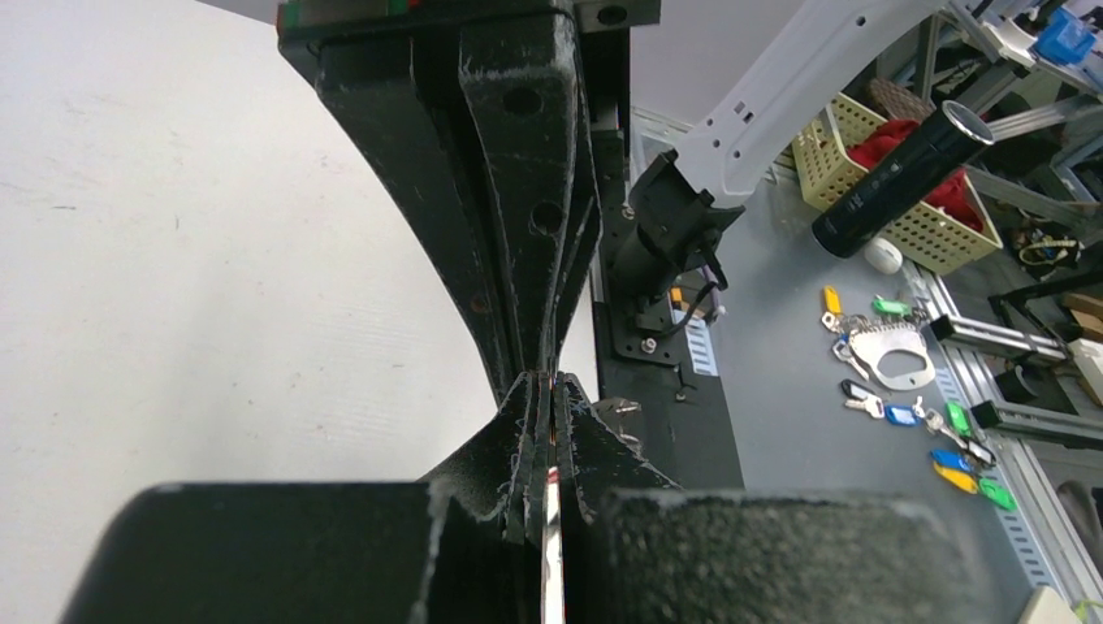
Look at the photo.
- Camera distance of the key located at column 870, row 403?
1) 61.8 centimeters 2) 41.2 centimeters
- 1) 61.8 centimeters
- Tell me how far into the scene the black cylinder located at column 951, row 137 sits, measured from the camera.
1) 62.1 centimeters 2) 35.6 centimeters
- 1) 62.1 centimeters
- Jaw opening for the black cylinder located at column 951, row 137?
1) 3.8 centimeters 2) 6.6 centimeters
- 2) 6.6 centimeters
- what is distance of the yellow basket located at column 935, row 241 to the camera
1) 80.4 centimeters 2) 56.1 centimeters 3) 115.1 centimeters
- 1) 80.4 centimeters
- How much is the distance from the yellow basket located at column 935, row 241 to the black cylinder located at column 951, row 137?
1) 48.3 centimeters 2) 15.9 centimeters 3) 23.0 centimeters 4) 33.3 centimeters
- 3) 23.0 centimeters
